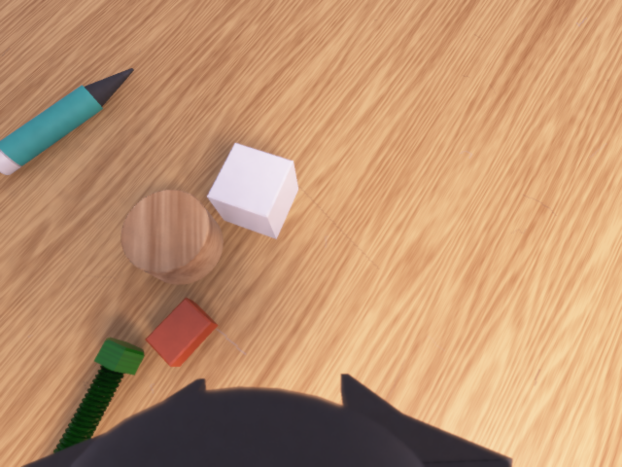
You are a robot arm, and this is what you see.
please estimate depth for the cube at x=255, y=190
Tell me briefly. Estimated at 0.177m.
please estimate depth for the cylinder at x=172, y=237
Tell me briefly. Estimated at 0.177m.
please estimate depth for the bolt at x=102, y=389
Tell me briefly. Estimated at 0.167m.
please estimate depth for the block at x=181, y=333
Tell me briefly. Estimated at 0.174m.
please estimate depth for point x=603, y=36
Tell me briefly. Estimated at 0.238m.
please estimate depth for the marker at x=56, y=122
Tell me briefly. Estimated at 0.220m.
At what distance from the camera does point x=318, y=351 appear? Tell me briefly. 0.181m from the camera.
